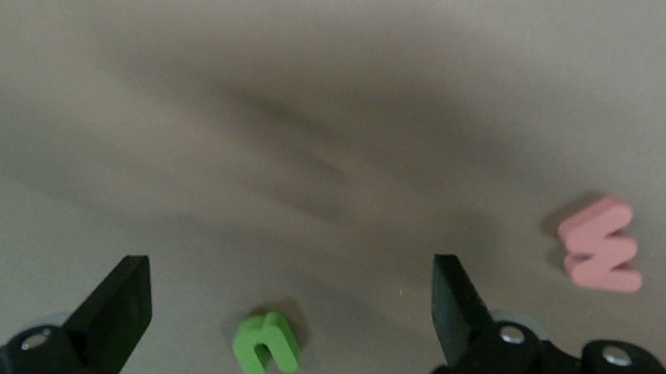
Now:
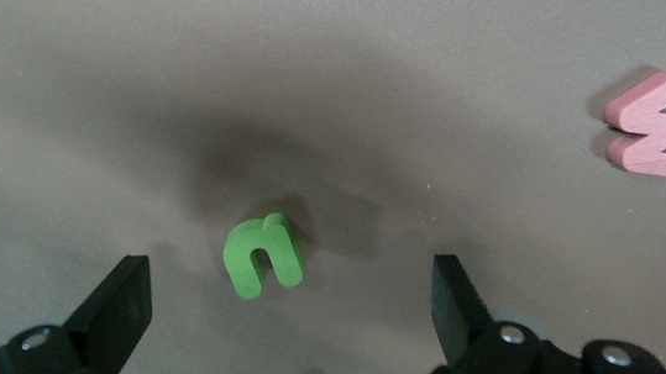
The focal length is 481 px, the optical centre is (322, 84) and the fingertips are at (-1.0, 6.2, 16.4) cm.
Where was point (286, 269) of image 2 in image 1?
[284, 360]
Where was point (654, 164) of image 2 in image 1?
[605, 279]
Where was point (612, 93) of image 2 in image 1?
[563, 214]
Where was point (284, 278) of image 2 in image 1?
[283, 366]
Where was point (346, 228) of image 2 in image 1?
[336, 320]
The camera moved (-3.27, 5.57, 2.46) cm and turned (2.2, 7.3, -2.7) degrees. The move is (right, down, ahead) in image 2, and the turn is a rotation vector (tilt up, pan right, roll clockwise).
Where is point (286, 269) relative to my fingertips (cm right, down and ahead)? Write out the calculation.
Match in image 1: (284, 360)
Lens distortion: small
Without the rotation = (284, 360) rotated by (-2.2, -7.3, 2.7) degrees = (206, 387)
Shift in y = 387 - 269 = 118 px
Pixels from centre = 387 - 84 = 303 px
Depth = (focal length * move down - pixels from centre * move ahead) / shift = (481 * 5.57 - 303 * 2.46) / 118 = (2679.17 - 745.38) / 118 = 1933.79 / 118 = 16.4 cm
Right of the camera = (x - centre x) * depth / focal length = (286 - 322) * 16.4 / 481 = -1.2 cm
Down from the camera = (y - centre y) * depth / focal length = (269 - 84) * 16.4 / 481 = 6.3 cm
From the fingertips = (right, down, depth) - fingertips = (-1.2, 6.3, 16.4) - (-1.0, 6.2, 16.4) = (-0.2, 0.1, 0.0) cm
Between the fingers? yes
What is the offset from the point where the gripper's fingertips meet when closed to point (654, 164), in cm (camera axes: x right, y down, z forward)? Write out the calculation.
Match in image 1: (605, 279)
Lens distortion: small
Without the rotation = (605, 279) rotated by (-2.2, -7.3, 2.7) degrees = (522, 299)
Shift in y = 299 - 164 = 135 px
Pixels from centre = 299 - 84 = 215 px
Depth = (focal length * move down - pixels from centre * move ahead) / shift = (481 * 5.57 - 215 * 2.46) / 135 = (2679.17 - 528.9) / 135 = 2150.27 / 135 = 15.9 cm
Right of the camera = (x - centre x) * depth / focal length = (654 - 322) * 15.9 / 481 = 11.0 cm
Down from the camera = (y - centre y) * depth / focal length = (164 - 84) * 15.9 / 481 = 2.6 cm
From the fingertips = (right, down, depth) - fingertips = (11.0, 2.6, 15.9) - (-1.0, 6.2, 16.4) = (12.0, -3.6, -0.5) cm
Between the fingers? no
